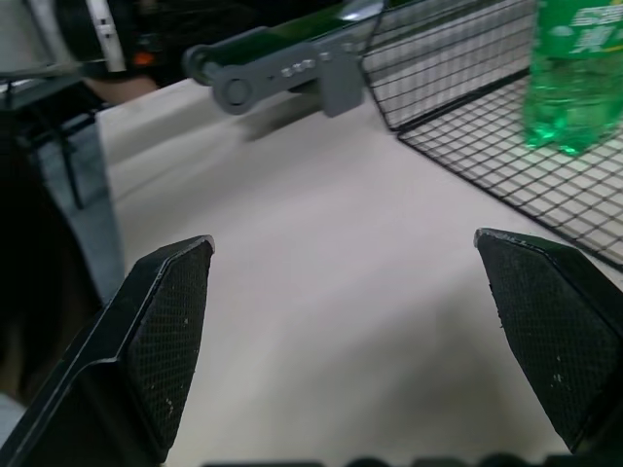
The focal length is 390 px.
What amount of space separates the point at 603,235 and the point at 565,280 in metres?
0.172

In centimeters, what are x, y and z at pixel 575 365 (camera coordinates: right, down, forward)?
(4.7, 2.3, 6.6)

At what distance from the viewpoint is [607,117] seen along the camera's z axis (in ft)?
0.787

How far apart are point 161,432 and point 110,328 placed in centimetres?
2.1

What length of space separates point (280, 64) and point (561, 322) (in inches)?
11.43

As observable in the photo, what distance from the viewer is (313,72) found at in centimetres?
32.1

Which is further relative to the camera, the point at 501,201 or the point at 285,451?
the point at 501,201

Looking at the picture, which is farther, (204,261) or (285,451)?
(285,451)

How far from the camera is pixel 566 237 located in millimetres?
204

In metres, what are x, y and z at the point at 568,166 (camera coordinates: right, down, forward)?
(0.172, -0.043, 0.248)

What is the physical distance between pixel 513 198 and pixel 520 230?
0.096 feet

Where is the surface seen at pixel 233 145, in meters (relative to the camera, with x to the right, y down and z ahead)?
(-0.069, -0.083, 0.364)

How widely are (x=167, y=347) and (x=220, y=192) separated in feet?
0.823

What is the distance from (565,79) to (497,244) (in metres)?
0.194

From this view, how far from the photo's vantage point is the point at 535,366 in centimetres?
7.7

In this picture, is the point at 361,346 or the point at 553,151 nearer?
the point at 361,346

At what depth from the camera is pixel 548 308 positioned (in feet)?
0.237

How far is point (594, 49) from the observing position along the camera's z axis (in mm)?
210

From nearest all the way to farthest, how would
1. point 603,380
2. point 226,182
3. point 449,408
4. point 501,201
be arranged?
point 603,380, point 449,408, point 501,201, point 226,182

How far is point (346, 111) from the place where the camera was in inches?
13.97

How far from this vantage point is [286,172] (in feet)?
1.015

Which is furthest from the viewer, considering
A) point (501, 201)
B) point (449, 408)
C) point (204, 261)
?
point (501, 201)

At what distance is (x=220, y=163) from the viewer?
1.132ft
